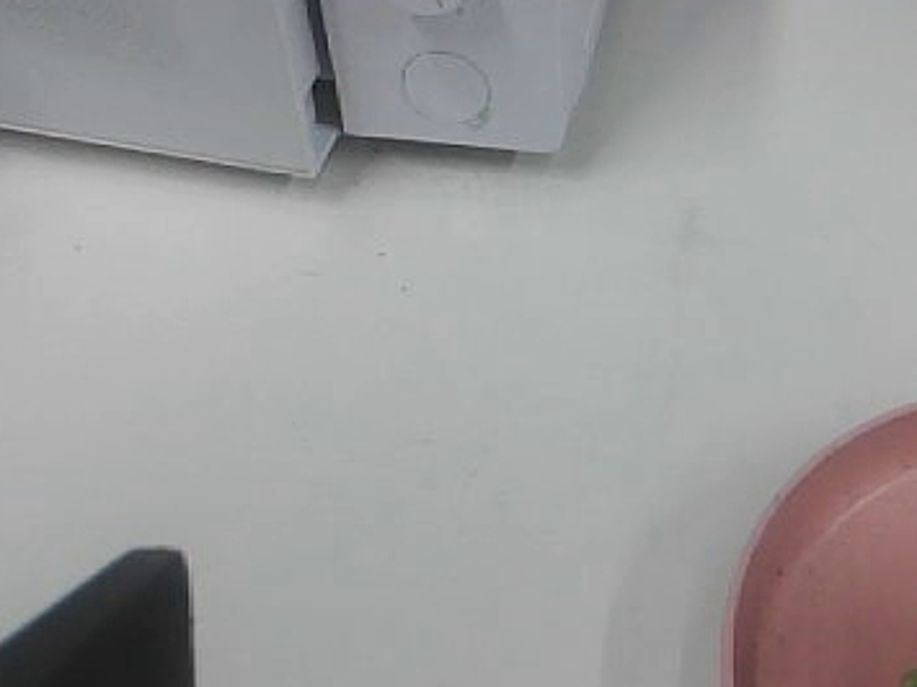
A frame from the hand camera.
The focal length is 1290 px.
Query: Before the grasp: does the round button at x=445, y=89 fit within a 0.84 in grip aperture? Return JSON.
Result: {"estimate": false}
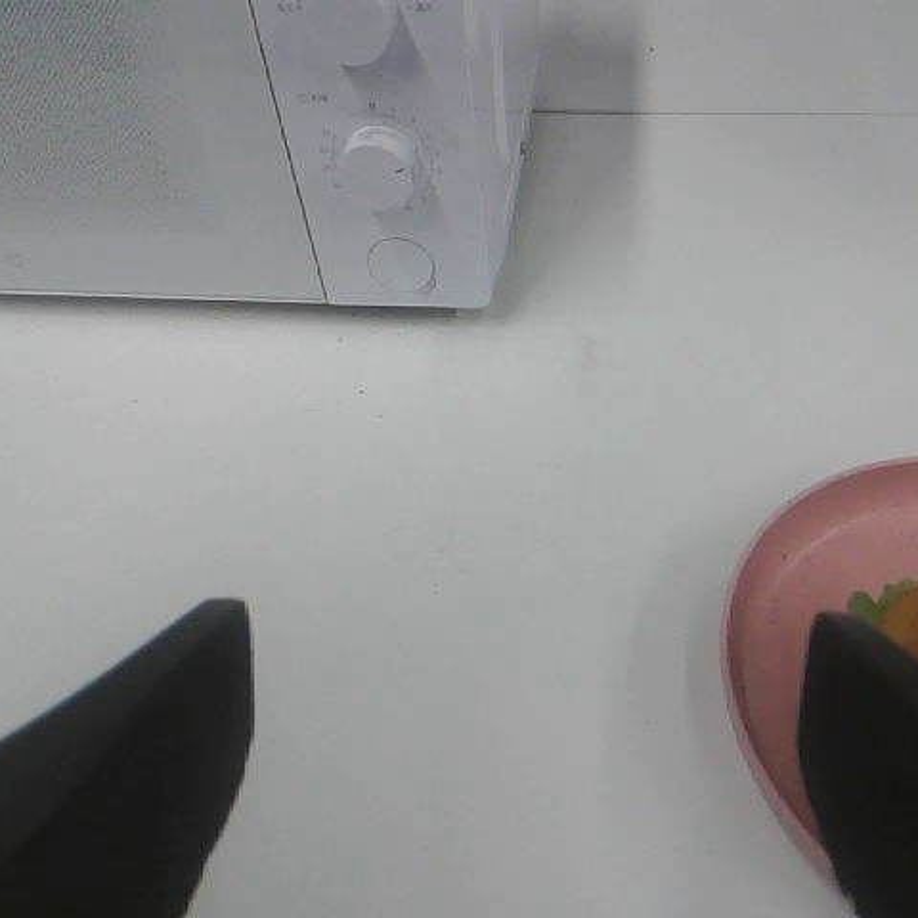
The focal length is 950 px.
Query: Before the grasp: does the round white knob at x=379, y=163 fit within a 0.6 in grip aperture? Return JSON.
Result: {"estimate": false}
